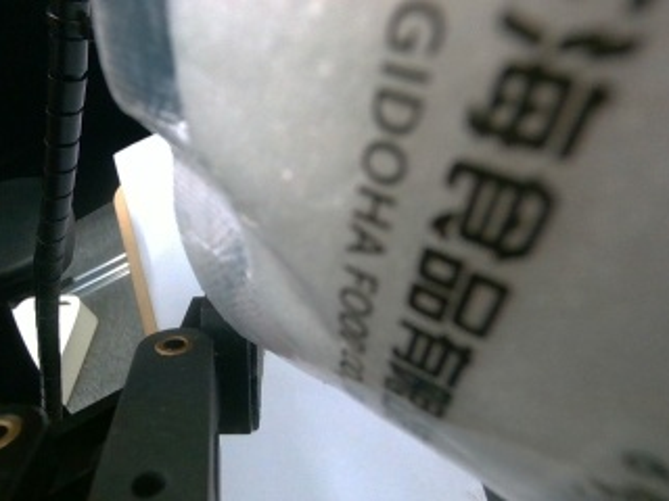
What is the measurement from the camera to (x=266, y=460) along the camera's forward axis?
0.625ft

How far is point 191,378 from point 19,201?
231mm

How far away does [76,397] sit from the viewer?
98.7 centimetres

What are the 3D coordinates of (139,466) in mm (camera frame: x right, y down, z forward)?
(-25, 28, 56)

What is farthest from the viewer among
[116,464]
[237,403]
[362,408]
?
[362,408]

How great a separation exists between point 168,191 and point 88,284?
104.1 cm

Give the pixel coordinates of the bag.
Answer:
(494, 209)

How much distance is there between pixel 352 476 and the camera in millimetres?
181

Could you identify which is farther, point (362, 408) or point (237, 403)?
point (362, 408)

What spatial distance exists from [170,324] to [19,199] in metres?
0.11

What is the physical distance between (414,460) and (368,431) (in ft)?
0.07

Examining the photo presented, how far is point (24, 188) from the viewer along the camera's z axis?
0.810ft

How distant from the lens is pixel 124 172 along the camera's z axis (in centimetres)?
33.9

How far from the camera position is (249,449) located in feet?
0.64

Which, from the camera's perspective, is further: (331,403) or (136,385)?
(331,403)

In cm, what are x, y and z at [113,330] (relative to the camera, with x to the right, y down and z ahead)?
(-55.1, 20.1, 108.1)

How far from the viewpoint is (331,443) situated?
19.0 centimetres

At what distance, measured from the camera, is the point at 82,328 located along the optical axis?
3.429 ft
